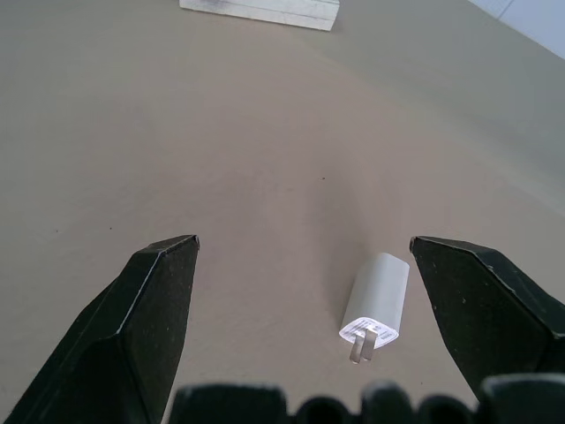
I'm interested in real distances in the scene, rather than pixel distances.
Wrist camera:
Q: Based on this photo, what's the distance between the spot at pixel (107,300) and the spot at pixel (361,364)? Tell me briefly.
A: It comes to 0.187 meters.
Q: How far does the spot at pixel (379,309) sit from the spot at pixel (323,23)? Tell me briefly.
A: Just about 0.338 meters.
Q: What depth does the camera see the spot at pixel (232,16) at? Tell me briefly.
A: The spot at pixel (232,16) sits about 0.393 meters away.
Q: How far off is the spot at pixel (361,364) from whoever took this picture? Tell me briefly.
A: I'd estimate 0.212 meters.
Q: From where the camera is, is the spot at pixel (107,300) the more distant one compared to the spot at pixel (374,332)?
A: No
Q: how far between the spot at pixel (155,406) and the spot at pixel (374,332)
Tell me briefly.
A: Around 0.156 meters, point to point.
